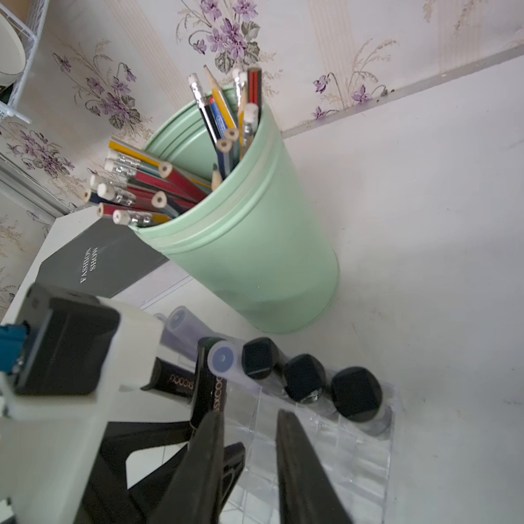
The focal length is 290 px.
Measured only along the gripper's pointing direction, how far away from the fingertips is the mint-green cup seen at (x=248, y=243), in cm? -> 9.0
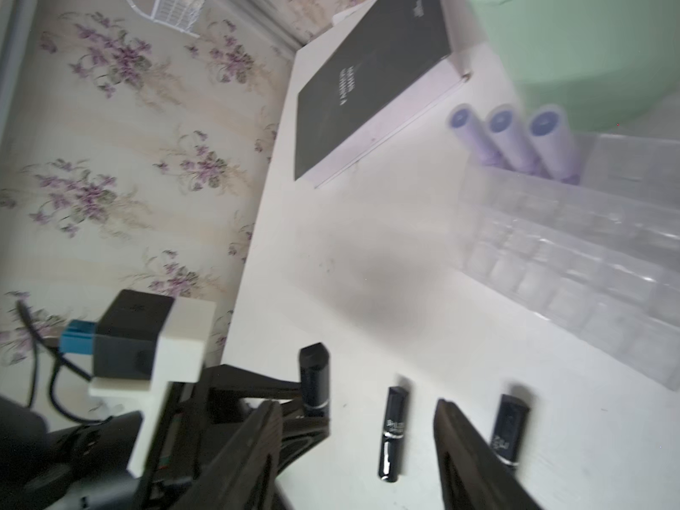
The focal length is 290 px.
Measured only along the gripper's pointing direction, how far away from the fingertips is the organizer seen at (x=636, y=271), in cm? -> 9.6
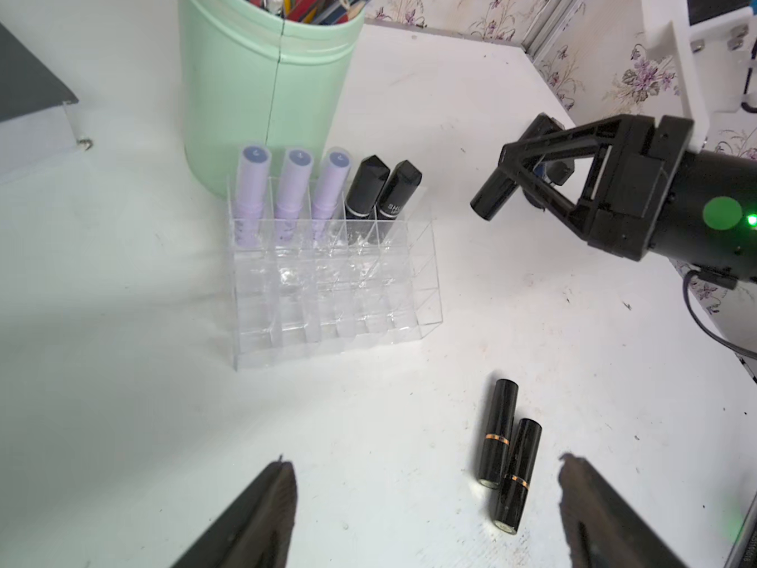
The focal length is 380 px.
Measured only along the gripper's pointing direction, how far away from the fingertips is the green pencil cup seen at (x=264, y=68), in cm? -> 16.3
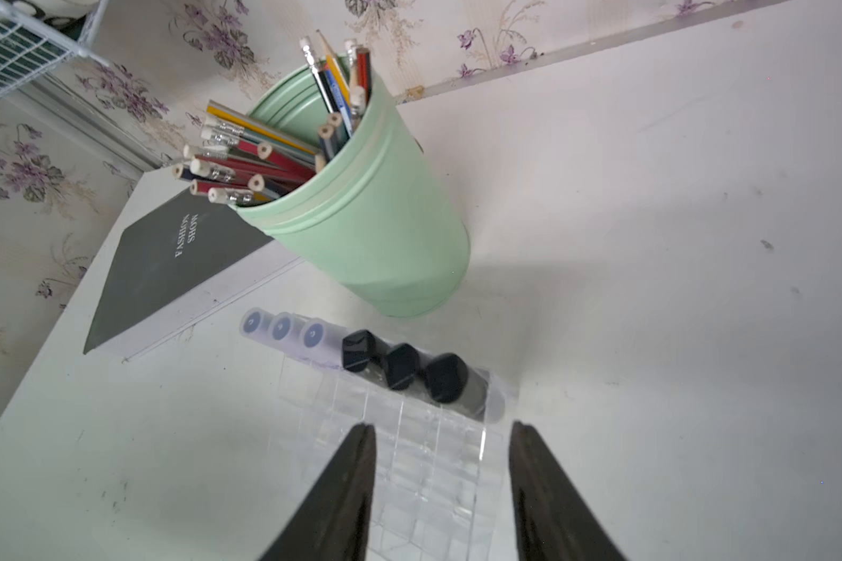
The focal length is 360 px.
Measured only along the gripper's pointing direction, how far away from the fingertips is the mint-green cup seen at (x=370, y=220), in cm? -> 11.8
